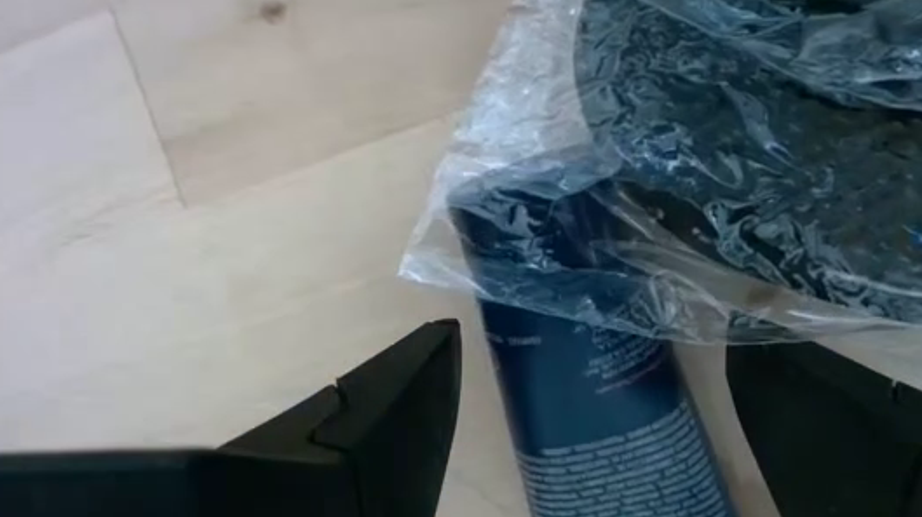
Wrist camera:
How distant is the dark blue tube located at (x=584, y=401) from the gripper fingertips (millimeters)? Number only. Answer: 17
